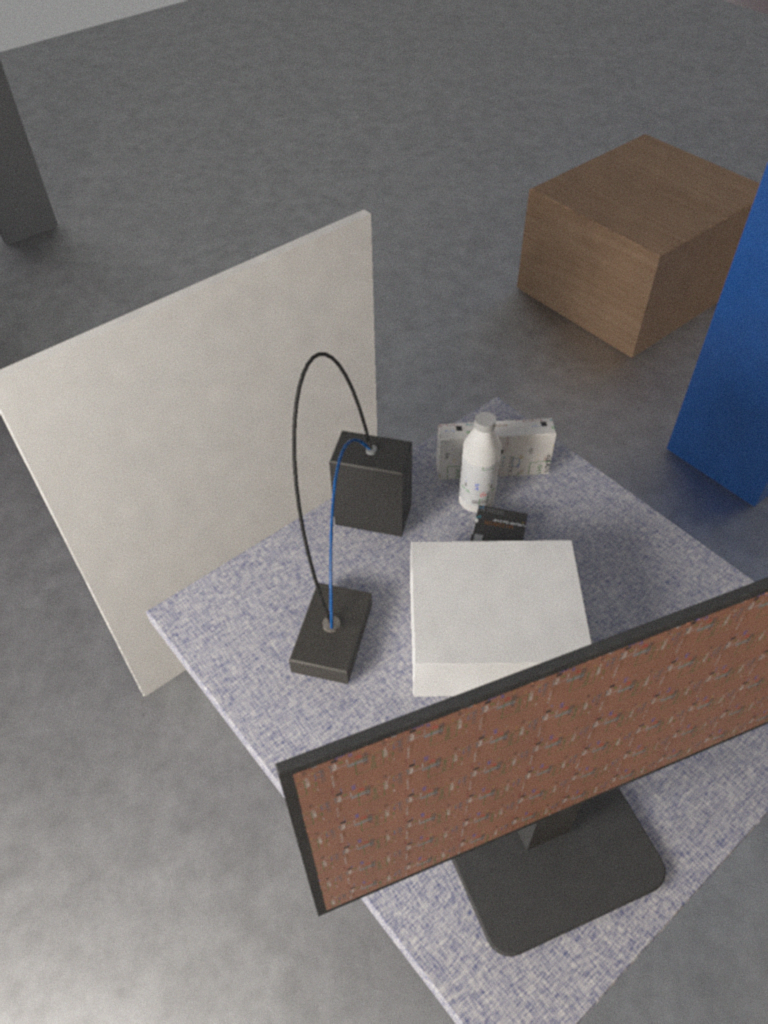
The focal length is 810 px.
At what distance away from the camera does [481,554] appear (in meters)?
1.11

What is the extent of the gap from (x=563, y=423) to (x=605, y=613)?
1443 millimetres

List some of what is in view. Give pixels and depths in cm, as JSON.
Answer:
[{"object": "bottle", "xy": [480, 464], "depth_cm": 118.6}]

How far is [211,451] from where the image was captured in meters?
1.58

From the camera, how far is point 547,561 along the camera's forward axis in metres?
1.10

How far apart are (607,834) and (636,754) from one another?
0.21 meters

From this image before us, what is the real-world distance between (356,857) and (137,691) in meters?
1.37

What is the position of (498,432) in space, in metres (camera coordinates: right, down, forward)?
(0.176, -0.122, 1.253)

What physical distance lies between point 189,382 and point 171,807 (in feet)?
3.04

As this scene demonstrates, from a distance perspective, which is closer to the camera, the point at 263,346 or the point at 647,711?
the point at 647,711

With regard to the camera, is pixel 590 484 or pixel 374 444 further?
pixel 590 484

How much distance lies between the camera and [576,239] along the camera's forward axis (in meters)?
2.63

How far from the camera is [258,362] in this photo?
1520 millimetres

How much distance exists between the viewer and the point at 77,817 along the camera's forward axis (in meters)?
1.74

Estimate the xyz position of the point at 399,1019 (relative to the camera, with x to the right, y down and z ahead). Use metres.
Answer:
(0.028, 0.931, 1.493)

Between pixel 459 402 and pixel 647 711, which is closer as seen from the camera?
pixel 647 711

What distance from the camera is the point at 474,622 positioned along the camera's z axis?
1.04m

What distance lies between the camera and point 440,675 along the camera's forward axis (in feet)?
3.36
